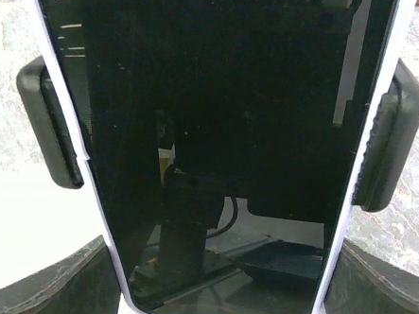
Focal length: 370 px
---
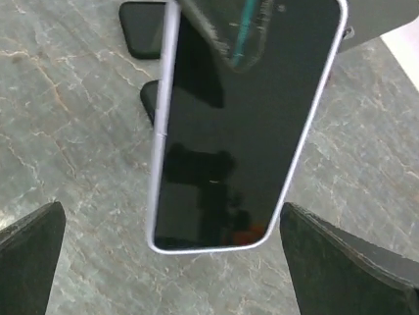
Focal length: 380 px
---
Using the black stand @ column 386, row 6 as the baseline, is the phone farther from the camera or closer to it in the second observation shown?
Closer.
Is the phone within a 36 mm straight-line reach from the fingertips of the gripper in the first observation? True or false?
False.
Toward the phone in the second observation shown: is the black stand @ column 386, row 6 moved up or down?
Down.
